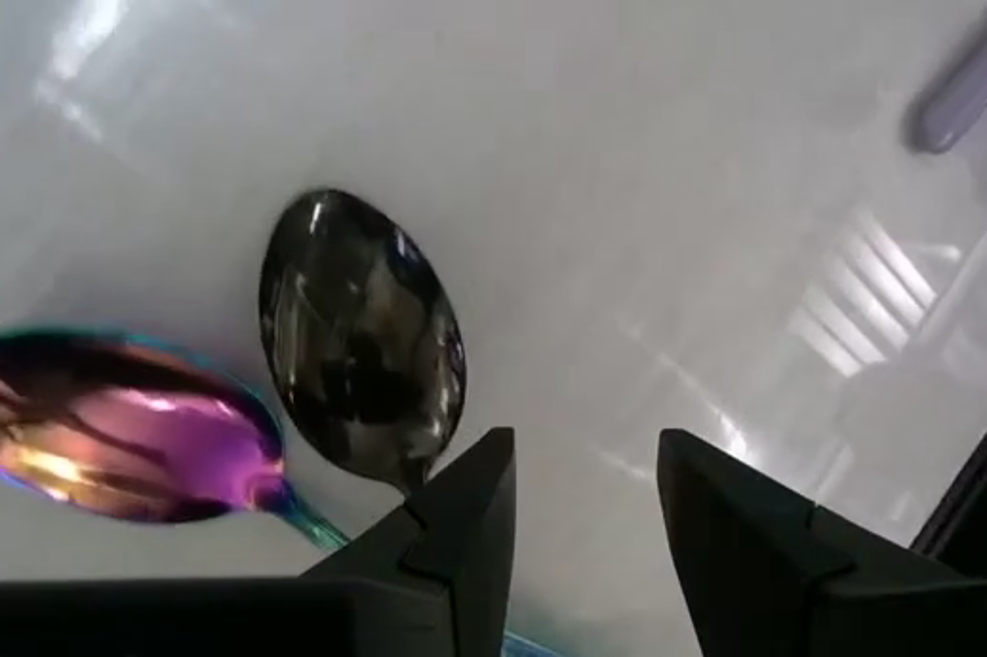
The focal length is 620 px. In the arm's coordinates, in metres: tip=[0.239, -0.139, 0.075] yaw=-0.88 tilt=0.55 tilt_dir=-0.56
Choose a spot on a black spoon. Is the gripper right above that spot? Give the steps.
Black spoon: pixel (364, 362)
Going straight down, the gripper lands at: (431, 374)
Gap right in the picture ≈ -0.019 m
Gap up in the picture ≈ 0.005 m
Picture right, in the arm's axes = (cos(yaw), sin(yaw)) = (cos(-0.88), sin(-0.88)) = (0.637, -0.771)
Picture up, in the arm's axes = (-sin(yaw), cos(yaw)) = (0.771, 0.637)
Move = gap right * picture right + gap up * picture up = -0.019 * (0.637, -0.771) + 0.005 * (0.771, 0.637) = (-0.008, 0.018) m
New position = tip + move = (0.239, -0.139) + (-0.008, 0.018) = (0.231, -0.121) m
Length of the move = sqrt((-0.008)^2 + 0.018^2) = 0.01970 m
Lined up (within 0.02 m)? 0.01970 < 0.02, so yes
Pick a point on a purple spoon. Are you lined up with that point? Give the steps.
Purple spoon: pixel (107, 423)
Going straight down, the gripper lands at: (431, 374)
Gap right in the picture ≈ -0.078 m
Gap up in the picture ≈ -0.005 m
Picture right, in the arm's axes = (cos(yaw), sin(yaw)) = (cos(-0.88), sin(-0.88)) = (0.637, -0.771)
Picture up, in the arm's axes = (-sin(yaw), cos(yaw)) = (0.771, 0.637)
Move = gap right * picture right + gap up * picture up = -0.078 * (0.637, -0.771) + (-0.005) * (0.771, 0.637) = (-0.054, 0.057) m
New position = tip + move = (0.239, -0.139) + (-0.054, 0.057) = (0.185, -0.082) m
Length of the move = sqrt((-0.054)^2 + 0.057^2) = 0.079 m
Lined up (within 0.02 m)? 0.079 >= 0.02, so no
